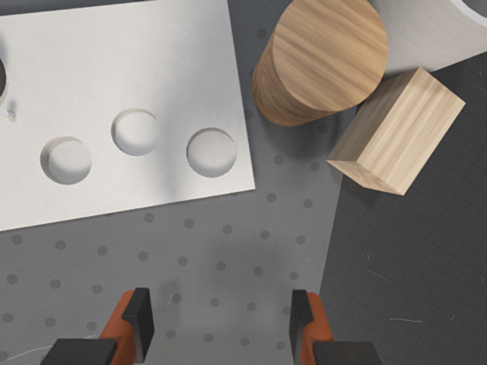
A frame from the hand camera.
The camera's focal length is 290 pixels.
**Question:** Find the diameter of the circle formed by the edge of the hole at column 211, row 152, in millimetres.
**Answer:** 32 millimeters.

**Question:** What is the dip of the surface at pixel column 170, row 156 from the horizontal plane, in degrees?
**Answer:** 0°.

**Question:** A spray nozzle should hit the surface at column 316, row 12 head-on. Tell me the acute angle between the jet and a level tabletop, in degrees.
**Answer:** 90°.

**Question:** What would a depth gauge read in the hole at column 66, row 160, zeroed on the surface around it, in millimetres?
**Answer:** 8 millimeters.

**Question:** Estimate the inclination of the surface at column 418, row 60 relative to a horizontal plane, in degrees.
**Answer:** 90°.

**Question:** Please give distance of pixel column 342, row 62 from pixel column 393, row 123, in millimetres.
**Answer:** 54 millimeters.

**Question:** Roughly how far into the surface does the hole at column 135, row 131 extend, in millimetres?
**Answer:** 6 millimeters.

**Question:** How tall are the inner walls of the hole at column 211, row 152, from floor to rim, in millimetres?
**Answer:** 6 millimeters.

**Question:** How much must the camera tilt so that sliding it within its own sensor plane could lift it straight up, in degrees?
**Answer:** 82°.

